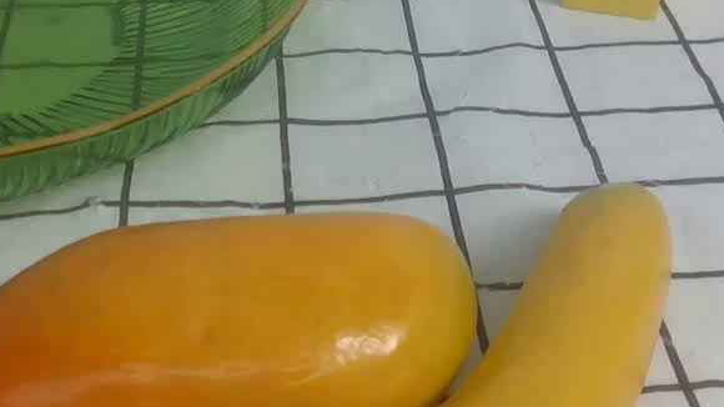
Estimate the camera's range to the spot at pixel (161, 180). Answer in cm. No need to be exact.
35 cm.
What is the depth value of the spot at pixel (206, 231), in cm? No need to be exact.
26 cm.
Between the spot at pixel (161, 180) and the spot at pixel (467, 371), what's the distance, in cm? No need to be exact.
13 cm.
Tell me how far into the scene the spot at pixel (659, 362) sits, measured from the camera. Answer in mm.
296 mm.
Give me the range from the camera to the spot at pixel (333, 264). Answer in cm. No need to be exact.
24 cm.
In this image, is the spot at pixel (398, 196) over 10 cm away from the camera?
Yes.
